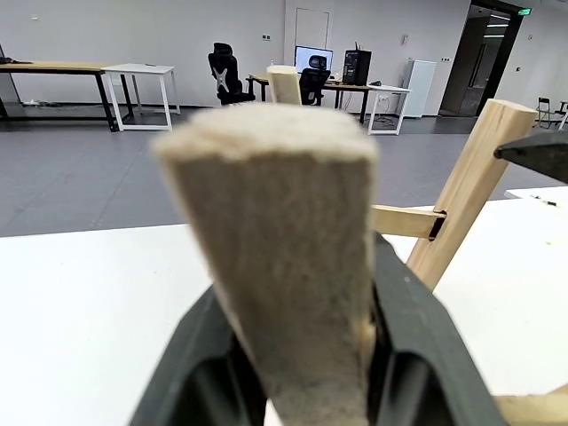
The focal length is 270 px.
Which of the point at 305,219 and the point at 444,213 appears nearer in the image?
the point at 305,219

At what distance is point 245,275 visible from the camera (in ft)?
0.165

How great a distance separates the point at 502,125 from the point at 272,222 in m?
0.199

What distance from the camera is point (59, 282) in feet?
1.027

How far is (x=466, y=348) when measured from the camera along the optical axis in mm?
54

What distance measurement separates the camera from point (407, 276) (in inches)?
2.63

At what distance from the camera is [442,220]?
0.218 metres

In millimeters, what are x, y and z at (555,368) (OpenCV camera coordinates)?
(264, 144, 266)

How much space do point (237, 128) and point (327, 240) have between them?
0.026 meters

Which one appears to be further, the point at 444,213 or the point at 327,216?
the point at 444,213

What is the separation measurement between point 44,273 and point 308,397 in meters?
0.396

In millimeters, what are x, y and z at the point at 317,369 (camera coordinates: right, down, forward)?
(5, 32, 61)

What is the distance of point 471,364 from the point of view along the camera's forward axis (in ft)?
0.168

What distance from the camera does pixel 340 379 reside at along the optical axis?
63 millimetres

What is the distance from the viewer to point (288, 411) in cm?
7.1

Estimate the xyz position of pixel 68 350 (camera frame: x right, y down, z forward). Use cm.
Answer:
(-21.2, 11.5, 25.0)

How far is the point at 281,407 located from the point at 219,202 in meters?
0.058

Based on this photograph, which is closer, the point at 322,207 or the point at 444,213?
the point at 322,207

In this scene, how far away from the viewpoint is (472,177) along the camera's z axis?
195mm

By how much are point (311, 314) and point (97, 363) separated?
0.925ft
